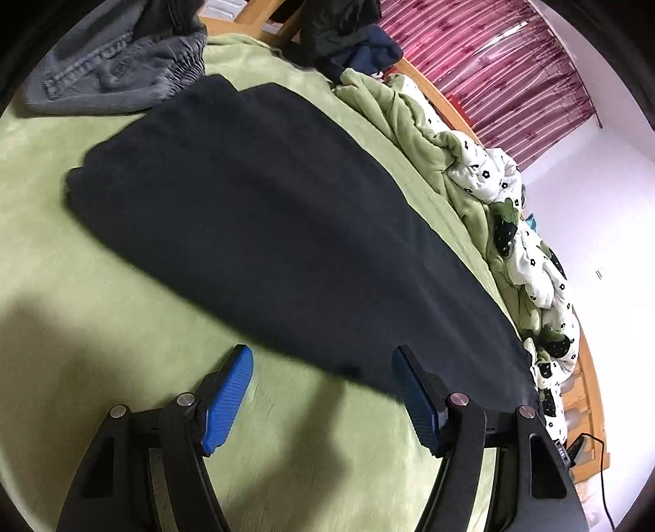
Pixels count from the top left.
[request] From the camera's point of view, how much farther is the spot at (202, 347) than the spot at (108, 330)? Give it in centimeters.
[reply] 2.6 centimeters.
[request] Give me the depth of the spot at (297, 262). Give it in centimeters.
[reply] 14.0 centimeters.
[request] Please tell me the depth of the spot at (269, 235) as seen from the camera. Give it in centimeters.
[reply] 13.3 centimeters.
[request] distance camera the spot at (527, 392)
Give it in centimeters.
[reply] 38.6 centimeters.
